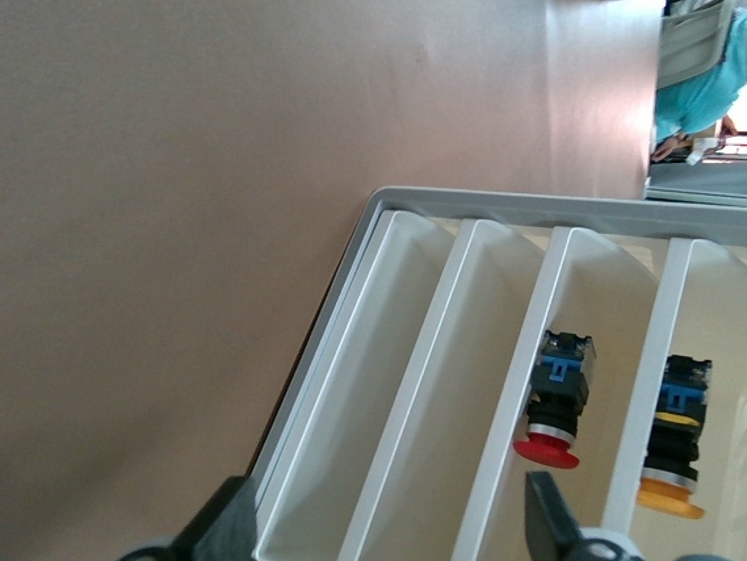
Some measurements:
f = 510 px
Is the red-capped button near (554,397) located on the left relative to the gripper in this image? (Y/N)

N.

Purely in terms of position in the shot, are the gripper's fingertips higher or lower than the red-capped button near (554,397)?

Lower.

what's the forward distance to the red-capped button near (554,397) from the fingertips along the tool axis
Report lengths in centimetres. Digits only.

13.7

